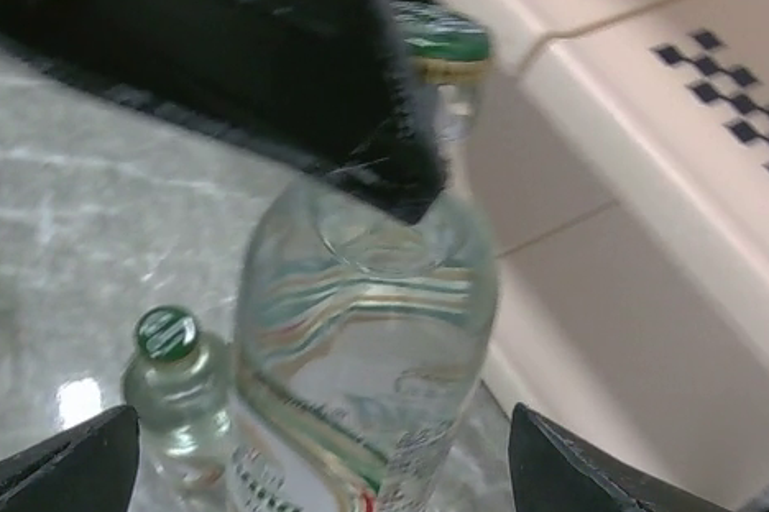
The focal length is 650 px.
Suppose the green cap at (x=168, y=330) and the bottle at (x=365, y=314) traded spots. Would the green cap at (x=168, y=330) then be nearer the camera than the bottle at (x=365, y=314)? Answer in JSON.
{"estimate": "yes"}

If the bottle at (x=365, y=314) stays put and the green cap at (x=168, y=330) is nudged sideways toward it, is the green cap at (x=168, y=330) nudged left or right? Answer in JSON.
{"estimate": "right"}

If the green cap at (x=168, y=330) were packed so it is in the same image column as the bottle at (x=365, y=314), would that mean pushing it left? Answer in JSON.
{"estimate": "no"}

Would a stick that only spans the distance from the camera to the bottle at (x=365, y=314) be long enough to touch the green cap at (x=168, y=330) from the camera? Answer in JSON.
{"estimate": "no"}

